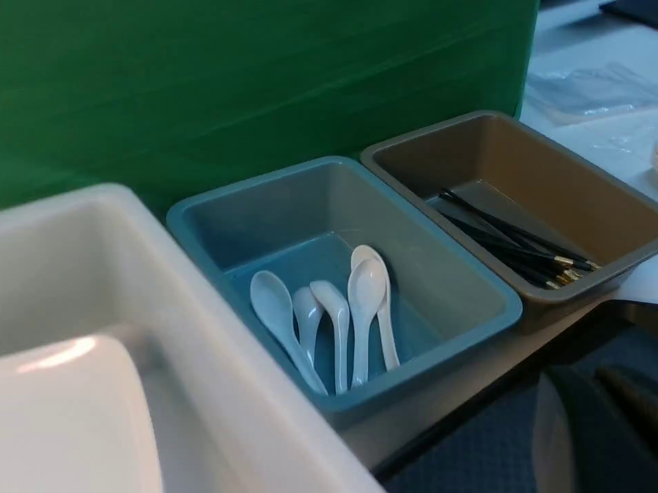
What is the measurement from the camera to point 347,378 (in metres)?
0.577

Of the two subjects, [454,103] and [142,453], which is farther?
[454,103]

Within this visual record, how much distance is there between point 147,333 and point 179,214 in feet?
0.401

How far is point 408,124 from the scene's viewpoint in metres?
0.766

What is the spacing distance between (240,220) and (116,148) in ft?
0.496

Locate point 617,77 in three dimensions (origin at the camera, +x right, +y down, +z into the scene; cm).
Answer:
(51.3, -30.1, 109.9)

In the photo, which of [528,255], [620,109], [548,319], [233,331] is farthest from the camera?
[620,109]

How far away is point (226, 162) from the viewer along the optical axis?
64.6 centimetres

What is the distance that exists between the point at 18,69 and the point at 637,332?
0.622m

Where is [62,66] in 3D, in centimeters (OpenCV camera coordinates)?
(-21.2, -14.4, 50.4)

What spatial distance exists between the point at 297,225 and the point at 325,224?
0.040 metres

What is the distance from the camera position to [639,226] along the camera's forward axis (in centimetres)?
68.3

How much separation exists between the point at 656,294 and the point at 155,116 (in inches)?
22.17

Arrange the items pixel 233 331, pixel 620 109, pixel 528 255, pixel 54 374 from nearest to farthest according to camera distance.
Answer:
pixel 233 331 < pixel 54 374 < pixel 528 255 < pixel 620 109

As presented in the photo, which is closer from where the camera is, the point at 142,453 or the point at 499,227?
the point at 142,453

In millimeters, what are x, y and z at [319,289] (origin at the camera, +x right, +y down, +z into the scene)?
(-9, 44, 635)

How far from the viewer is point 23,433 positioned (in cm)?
48.8

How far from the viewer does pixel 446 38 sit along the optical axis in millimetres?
715

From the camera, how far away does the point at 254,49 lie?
0.587 metres

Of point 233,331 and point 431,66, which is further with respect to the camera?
point 431,66

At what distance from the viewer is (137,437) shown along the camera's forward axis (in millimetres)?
484

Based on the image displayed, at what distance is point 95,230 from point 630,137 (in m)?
0.786

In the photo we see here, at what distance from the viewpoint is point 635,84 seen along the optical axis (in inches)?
42.38
